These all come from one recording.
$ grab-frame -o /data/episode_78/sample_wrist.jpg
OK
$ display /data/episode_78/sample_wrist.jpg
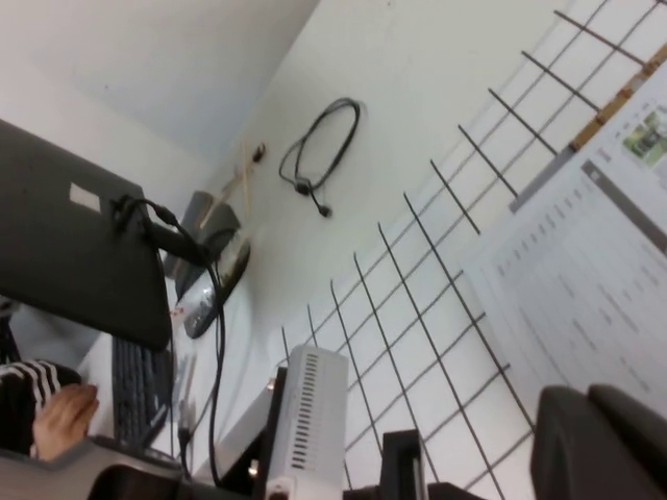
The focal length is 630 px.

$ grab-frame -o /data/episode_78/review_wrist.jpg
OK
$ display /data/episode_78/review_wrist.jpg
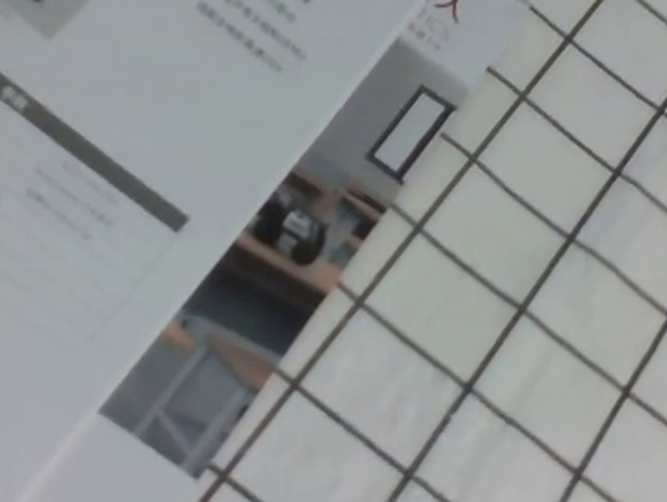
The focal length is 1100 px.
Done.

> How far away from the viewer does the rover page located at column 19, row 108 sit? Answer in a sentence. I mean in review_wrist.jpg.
The distance from the camera to the rover page located at column 19, row 108 is 14.2 inches.
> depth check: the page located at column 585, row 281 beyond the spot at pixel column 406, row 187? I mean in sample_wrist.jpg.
no
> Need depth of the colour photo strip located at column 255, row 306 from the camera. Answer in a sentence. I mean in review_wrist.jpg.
From the lens, the colour photo strip located at column 255, row 306 is about 14.3 inches away.
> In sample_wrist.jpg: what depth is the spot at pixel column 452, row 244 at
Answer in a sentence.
The depth of the spot at pixel column 452, row 244 is 20.6 inches.
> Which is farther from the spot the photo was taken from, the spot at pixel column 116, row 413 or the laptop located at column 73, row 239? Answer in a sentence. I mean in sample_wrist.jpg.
For the spot at pixel column 116, row 413 versus the laptop located at column 73, row 239, the deeper object is the spot at pixel column 116, row 413.
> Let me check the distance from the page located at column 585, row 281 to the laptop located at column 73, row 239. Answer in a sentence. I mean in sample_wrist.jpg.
The vector from the page located at column 585, row 281 to the laptop located at column 73, row 239 has a length of 23.1 inches.
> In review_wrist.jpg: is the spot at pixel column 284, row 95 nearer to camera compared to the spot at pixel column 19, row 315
no
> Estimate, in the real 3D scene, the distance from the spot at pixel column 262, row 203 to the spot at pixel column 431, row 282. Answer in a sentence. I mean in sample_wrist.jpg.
The segment joining the spot at pixel column 262, row 203 and the spot at pixel column 431, row 282 has a length of 17.8 inches.
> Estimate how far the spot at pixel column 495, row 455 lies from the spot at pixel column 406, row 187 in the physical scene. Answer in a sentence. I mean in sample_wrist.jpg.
As the crow flies, the spot at pixel column 406, row 187 to the spot at pixel column 495, row 455 is 11.7 inches.
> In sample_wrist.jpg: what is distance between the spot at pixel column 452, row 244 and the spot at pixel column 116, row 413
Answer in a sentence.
Taking depth into account, the spot at pixel column 452, row 244 and the spot at pixel column 116, row 413 are 28.0 inches apart.
